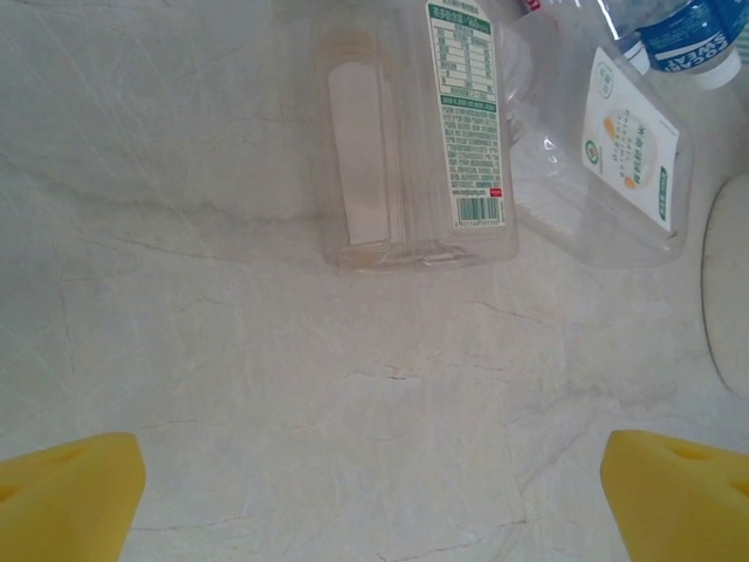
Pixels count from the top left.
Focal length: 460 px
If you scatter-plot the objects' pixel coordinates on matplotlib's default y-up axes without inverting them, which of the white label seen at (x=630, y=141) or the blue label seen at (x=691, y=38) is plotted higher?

The white label.

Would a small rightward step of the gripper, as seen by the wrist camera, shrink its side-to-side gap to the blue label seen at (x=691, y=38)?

Yes.

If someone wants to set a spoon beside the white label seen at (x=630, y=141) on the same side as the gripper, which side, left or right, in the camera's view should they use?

Left.

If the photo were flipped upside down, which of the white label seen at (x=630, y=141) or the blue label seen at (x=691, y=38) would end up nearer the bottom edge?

The blue label.

